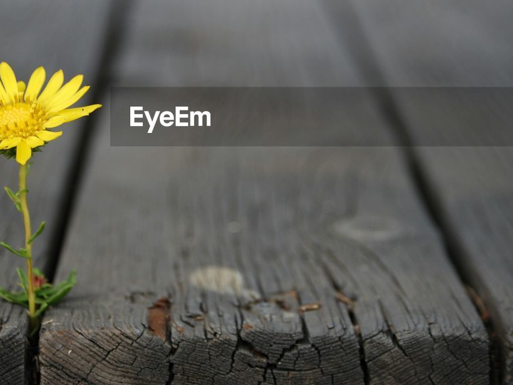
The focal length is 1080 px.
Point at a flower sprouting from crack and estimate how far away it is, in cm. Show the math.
Pixel: (20, 140)
Opposite edges: (5, 63), (36, 327)
Apparent size = sqrt((36 - 5)^2 + (327 - 63)^2) = 266 px
Real size ≈ 8.2 cm
Depth = focal length * real size / apparent size = 1080 * 8.2 / 266 = 33.3 cm
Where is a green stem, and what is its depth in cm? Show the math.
Pixel: (27, 237)
Opposite edges: (22, 164), (33, 323)
Apparent size = sqrt((33 - 22)^2 + (323 - 164)^2) = 159 px
Real size ≈ 4.8 cm
Depth = focal length * real size / apparent size = 1080 * 4.8 / 159 = 32.6 cm
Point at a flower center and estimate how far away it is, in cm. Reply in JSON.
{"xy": [15, 120], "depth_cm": 32.8}
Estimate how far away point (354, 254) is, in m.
0.38
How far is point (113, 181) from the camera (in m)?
0.43
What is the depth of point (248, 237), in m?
0.39
